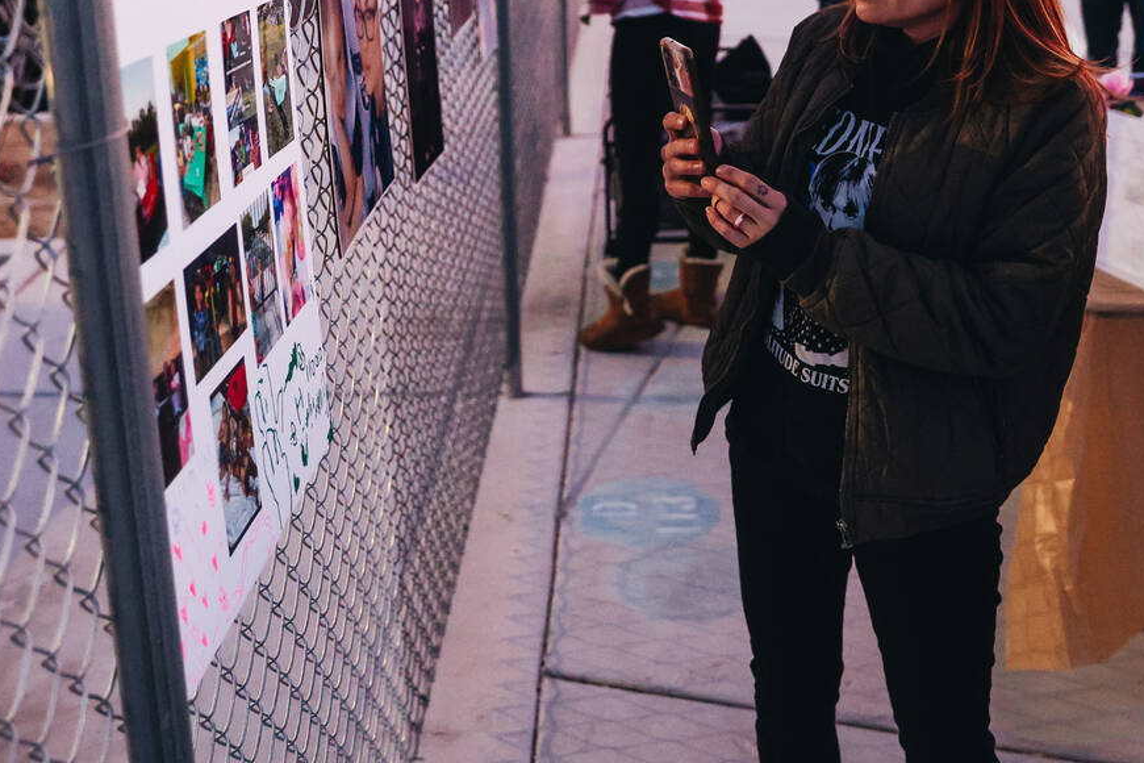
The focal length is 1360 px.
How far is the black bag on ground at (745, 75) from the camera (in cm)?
548.4
